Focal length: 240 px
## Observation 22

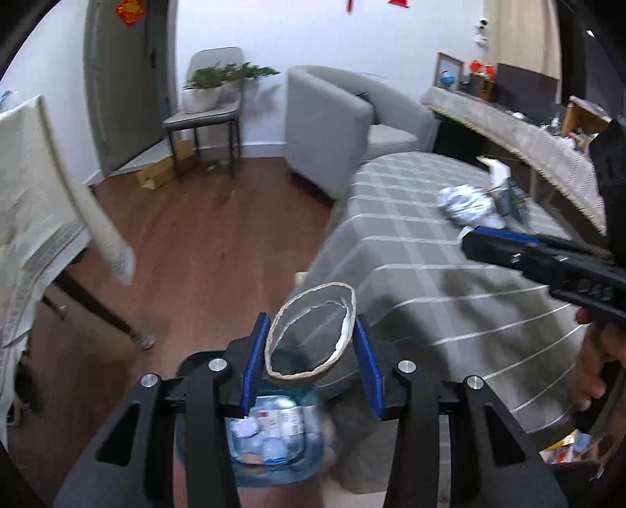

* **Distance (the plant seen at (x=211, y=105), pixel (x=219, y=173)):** 460 mm
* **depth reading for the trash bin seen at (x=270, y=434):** 463 mm
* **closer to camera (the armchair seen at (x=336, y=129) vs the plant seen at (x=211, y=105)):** the armchair
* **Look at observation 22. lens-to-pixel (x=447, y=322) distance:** 141 mm
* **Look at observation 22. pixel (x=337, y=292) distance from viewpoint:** 129 mm
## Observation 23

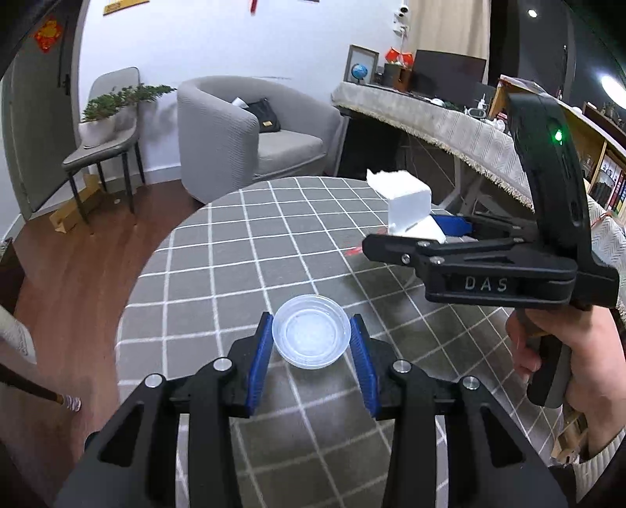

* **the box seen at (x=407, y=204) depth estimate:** 157 mm
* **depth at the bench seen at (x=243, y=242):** 228 mm
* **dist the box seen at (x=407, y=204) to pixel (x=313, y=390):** 140 mm
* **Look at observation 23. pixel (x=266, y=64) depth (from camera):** 1093 mm
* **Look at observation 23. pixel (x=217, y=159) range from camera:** 792 mm
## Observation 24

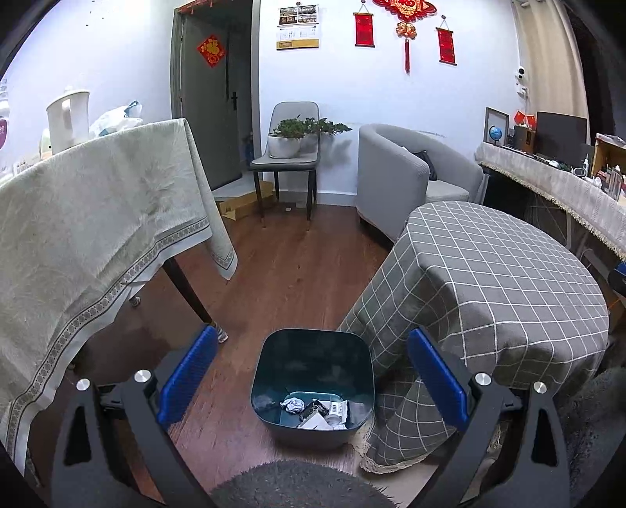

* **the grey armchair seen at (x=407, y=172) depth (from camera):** 980 mm
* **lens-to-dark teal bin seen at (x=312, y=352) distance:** 553 mm
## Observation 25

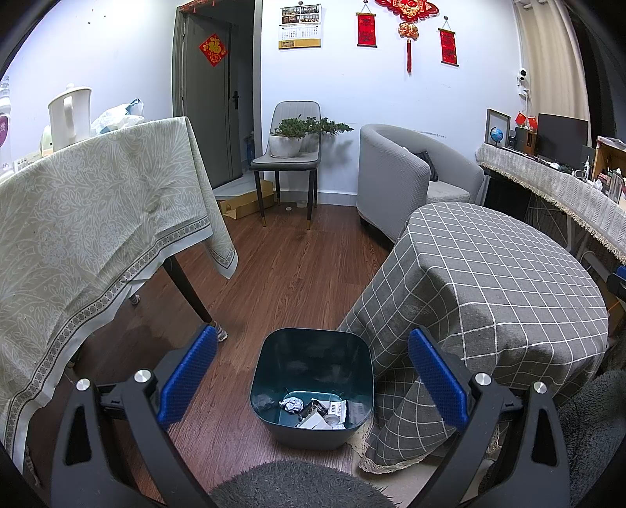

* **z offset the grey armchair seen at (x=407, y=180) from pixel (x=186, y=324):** 142 mm
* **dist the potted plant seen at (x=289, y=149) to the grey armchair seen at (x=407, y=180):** 768 mm
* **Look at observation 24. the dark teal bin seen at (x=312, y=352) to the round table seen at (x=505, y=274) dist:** 450 mm
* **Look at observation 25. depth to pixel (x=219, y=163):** 2385 mm
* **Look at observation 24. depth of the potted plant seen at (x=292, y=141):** 1359 mm
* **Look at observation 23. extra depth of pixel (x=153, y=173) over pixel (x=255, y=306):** 1073 mm
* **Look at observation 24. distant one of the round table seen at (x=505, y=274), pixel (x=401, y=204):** pixel (x=401, y=204)
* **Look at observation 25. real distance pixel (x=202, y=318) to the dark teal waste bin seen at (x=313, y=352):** 406 mm
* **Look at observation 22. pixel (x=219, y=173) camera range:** 1375 mm
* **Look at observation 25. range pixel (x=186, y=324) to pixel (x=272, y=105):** 1617 mm
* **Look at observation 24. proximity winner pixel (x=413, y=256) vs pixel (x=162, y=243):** pixel (x=413, y=256)
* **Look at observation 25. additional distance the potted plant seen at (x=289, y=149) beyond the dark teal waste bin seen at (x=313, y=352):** 840 mm
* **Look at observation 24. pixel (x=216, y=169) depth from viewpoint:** 2390 mm
